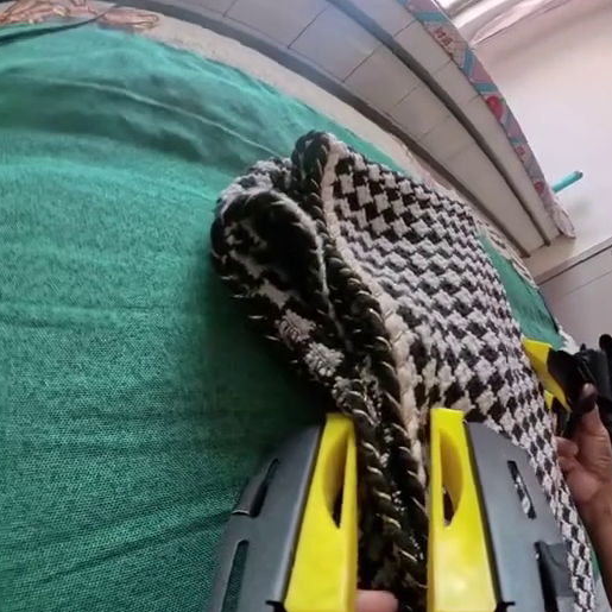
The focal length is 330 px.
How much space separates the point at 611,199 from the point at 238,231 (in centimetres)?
332.8

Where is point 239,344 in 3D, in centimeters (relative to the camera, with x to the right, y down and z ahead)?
(-3.6, 1.9, 18.4)

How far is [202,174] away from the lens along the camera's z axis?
27.6cm

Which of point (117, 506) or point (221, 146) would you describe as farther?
point (221, 146)

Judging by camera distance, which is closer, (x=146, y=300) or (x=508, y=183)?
(x=146, y=300)

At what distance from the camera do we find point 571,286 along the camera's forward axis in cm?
228.2

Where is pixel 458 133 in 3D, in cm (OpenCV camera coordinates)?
(64.0, -86.3, 143.0)

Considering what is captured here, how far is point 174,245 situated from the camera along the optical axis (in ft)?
0.669

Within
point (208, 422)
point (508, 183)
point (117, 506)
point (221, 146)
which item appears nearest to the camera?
point (117, 506)

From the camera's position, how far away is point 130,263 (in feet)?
0.586

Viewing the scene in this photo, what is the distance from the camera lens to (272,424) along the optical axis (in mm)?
166

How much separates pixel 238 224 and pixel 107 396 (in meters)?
0.101

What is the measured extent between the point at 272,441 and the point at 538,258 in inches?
124.30

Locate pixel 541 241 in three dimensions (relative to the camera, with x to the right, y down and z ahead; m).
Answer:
(1.944, -0.696, 2.467)

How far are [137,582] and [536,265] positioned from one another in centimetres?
323.2

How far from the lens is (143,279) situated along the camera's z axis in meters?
0.176

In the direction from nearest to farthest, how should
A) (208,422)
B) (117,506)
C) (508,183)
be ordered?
(117,506)
(208,422)
(508,183)

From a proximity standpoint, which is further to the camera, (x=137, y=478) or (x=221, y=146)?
(x=221, y=146)

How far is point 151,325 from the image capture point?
0.533 feet

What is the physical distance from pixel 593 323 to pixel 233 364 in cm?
301.2

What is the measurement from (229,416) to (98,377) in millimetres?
64

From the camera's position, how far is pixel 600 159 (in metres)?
2.180

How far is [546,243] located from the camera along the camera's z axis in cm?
247.7
